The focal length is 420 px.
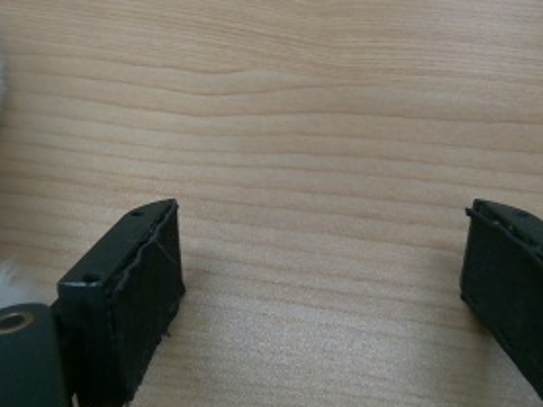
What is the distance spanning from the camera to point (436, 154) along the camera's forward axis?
125 mm

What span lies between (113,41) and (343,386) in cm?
13.5

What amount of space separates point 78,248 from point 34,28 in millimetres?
95

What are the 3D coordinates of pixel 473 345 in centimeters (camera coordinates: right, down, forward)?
(4.8, 3.4, 9.9)

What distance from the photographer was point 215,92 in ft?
0.45

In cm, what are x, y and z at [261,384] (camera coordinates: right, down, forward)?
(-0.2, 4.1, 9.7)

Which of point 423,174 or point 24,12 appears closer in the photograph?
point 423,174

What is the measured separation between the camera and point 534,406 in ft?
0.30

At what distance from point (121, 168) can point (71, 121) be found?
0.086ft

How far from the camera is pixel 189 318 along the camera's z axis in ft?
0.34

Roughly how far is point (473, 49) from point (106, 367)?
148 millimetres

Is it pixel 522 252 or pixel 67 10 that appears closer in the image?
pixel 522 252

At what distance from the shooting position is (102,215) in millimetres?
118

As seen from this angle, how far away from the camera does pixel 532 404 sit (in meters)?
0.09

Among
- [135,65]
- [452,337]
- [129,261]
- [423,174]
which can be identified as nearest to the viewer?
[129,261]

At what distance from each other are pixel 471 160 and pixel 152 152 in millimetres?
95

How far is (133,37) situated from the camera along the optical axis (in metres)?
0.15

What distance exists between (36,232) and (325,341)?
0.271 feet

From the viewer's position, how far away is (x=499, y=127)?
129 mm

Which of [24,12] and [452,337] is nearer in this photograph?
[452,337]

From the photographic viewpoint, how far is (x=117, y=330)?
6.5cm

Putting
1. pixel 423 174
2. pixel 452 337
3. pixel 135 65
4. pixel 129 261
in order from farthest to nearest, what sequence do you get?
pixel 135 65 → pixel 423 174 → pixel 452 337 → pixel 129 261

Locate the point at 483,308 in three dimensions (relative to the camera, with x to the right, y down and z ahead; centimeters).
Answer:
(4.9, 2.4, 9.5)
